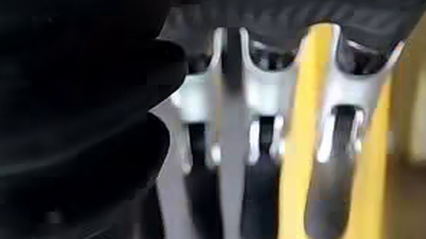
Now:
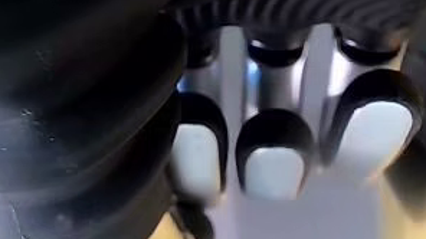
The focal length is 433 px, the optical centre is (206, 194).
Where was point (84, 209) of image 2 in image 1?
on the gripper
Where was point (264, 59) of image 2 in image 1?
on the gripper
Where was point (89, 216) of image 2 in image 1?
on the gripper
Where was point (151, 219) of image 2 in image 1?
on the gripper
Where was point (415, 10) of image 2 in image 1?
on the gripper
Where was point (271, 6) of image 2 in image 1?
on the gripper
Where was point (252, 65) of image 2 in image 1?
on the gripper
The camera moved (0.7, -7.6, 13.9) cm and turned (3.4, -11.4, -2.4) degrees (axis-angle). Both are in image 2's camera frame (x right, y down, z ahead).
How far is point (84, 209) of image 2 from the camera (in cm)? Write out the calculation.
In image 1: it moves with the camera, so can't triangulate
Estimated depth ≈ 6.9 cm
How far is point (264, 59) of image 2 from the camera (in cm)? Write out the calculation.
In image 1: it moves with the camera, so can't triangulate
Estimated depth ≈ 11.5 cm
